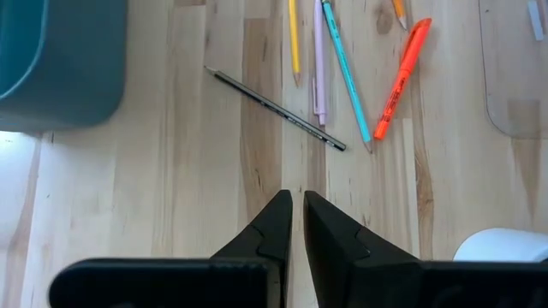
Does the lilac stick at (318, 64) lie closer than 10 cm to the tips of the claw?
no
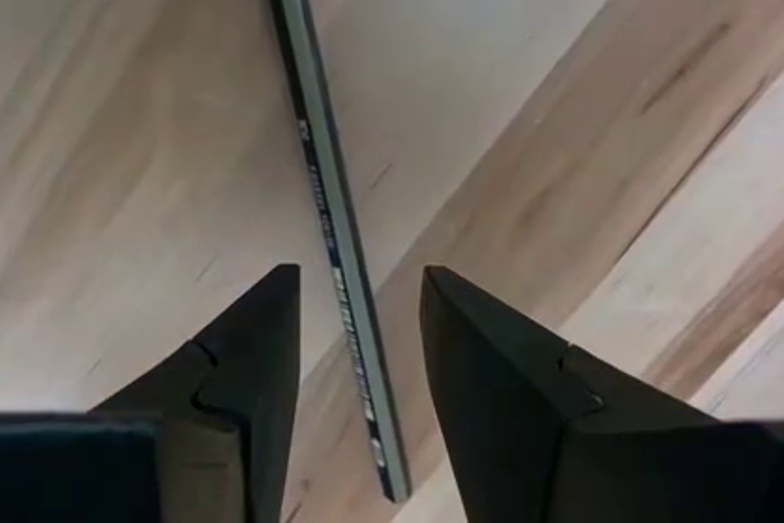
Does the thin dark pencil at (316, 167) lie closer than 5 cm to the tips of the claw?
yes
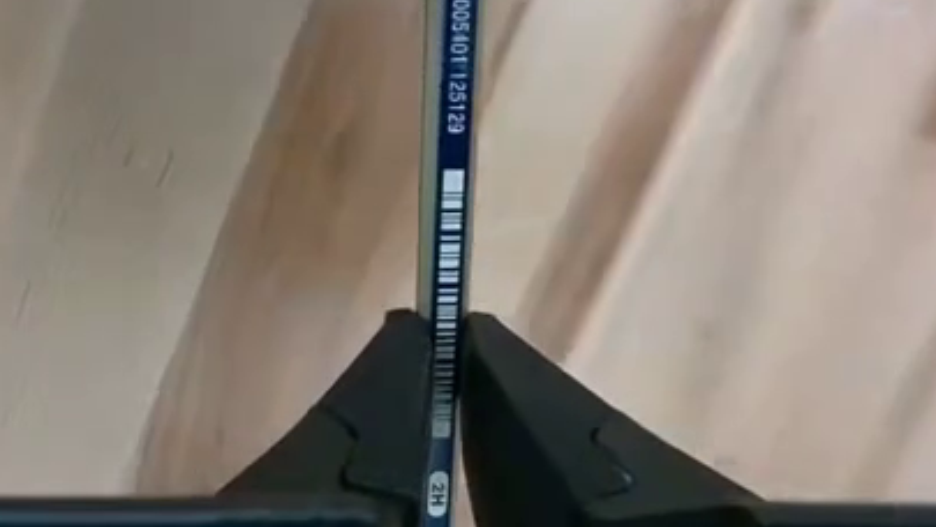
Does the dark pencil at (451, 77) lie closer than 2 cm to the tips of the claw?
no
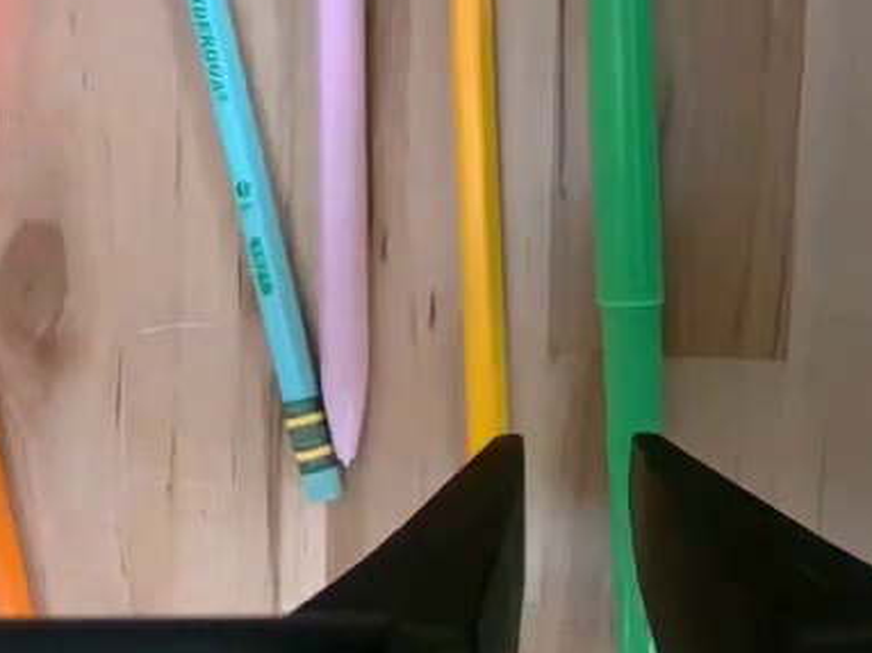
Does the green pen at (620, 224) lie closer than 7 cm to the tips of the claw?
yes
